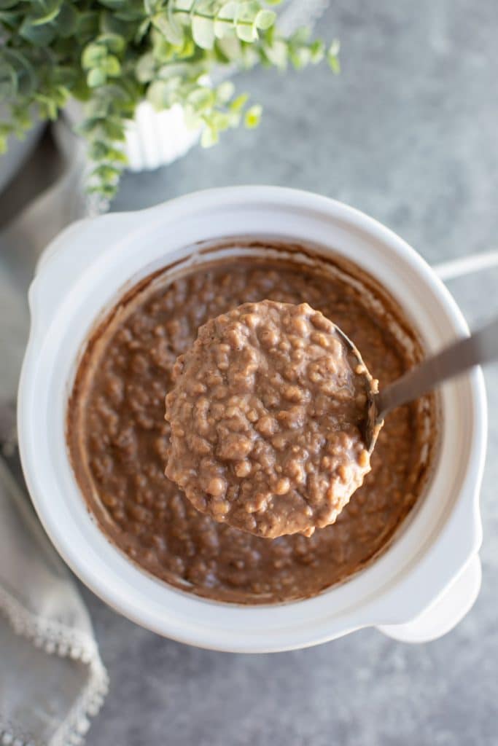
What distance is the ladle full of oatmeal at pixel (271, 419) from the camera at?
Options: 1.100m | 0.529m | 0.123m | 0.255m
0.529m
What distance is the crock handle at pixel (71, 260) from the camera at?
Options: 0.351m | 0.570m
0.570m
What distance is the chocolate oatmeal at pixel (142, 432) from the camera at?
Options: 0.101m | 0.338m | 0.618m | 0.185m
0.618m
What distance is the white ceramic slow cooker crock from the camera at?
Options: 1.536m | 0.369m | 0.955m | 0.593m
0.593m
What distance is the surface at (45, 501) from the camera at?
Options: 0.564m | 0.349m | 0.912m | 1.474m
0.564m
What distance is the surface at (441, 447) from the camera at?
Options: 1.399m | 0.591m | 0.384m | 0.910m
0.591m
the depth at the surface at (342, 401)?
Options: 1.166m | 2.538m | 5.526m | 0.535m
0.535m
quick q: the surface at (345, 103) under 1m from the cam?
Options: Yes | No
Yes
